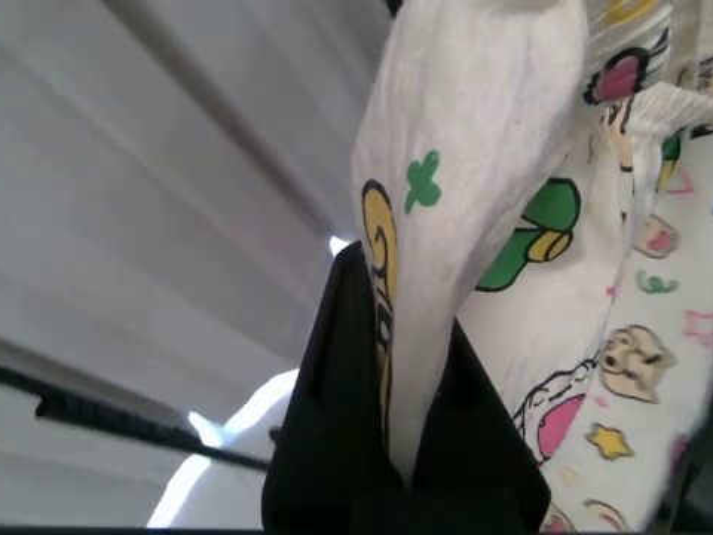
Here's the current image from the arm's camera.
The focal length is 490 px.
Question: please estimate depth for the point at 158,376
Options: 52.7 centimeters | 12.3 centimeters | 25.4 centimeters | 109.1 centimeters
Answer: 109.1 centimeters

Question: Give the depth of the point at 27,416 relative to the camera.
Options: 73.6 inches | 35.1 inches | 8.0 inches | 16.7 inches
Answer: 35.1 inches

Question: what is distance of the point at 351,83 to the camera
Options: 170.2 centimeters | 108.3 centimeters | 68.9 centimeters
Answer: 108.3 centimeters

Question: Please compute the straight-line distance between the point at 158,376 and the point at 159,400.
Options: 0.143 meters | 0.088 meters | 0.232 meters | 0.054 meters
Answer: 0.088 meters

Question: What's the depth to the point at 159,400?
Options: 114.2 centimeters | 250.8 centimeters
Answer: 114.2 centimeters

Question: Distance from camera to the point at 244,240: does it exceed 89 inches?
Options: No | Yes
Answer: No

